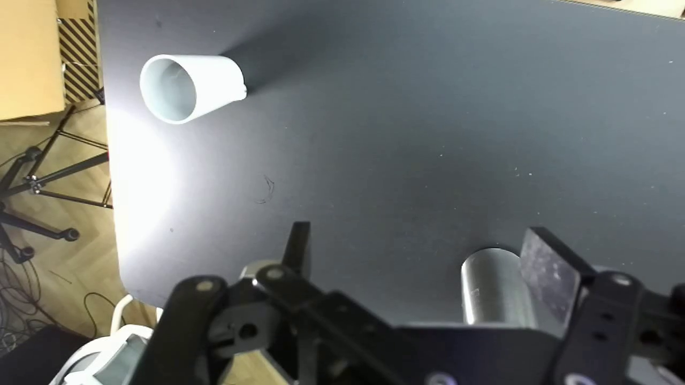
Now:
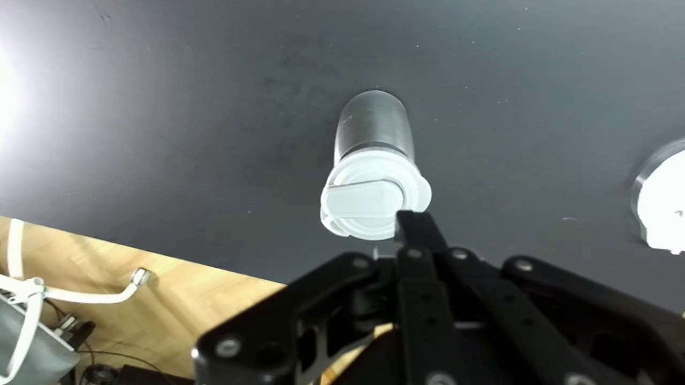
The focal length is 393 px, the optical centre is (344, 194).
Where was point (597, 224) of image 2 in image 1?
out of view
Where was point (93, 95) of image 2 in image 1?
[254, 236]
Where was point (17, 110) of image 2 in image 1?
[198, 242]
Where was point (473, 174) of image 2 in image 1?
hidden
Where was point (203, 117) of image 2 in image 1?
[339, 257]
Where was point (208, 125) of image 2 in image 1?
[343, 263]
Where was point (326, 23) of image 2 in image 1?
[452, 193]
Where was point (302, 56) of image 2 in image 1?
[428, 217]
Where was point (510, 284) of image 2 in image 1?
on the gripper
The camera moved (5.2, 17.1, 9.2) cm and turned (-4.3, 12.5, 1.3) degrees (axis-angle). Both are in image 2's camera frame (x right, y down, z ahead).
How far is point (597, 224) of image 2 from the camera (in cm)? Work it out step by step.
Same point in image 1: out of view, so can't triangulate
Depth ~ 60.6 cm
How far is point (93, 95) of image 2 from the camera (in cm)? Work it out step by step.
Same point in image 1: (254, 236)
Lens distortion: small
Corrected for the turn = (254, 236) rotated by (4.3, -12.5, -1.3) degrees = (159, 212)
Shift in y = 212 - 95 = 117 px
Pixels from centre = 212 - 194 = 18 px
Depth = (focal length * move down - pixels from centre * move ahead) / shift = (393 * 17.1 - 18 * 9.2) / 117 = (6720.3 - 165.6) / 117 = 6554.7 / 117 = 56.0 cm
